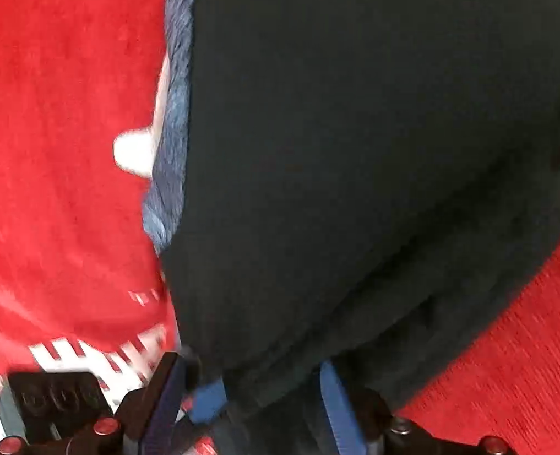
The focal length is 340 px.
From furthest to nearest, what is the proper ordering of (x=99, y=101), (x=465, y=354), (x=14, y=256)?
1. (x=14, y=256)
2. (x=99, y=101)
3. (x=465, y=354)

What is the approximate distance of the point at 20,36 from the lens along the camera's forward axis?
150mm

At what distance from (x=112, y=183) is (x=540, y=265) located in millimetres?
290

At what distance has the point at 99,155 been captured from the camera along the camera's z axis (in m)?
0.240

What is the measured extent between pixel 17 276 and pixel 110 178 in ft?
0.618

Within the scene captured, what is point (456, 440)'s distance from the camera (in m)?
0.111

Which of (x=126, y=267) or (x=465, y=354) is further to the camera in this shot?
(x=126, y=267)

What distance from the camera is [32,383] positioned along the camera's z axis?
122 mm

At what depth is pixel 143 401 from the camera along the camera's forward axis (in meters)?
0.086

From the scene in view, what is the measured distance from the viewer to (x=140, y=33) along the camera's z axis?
178mm

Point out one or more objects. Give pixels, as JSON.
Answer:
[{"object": "pants", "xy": [369, 120]}]

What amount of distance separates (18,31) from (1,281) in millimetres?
290

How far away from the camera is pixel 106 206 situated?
0.279 m

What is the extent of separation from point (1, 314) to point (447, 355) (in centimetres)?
55.4

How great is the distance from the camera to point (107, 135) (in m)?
0.229

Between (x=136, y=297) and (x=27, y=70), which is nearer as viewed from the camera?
(x=27, y=70)

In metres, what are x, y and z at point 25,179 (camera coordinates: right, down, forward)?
(-0.215, -0.050, 0.230)

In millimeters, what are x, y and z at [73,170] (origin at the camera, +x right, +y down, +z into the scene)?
(-169, -53, 242)
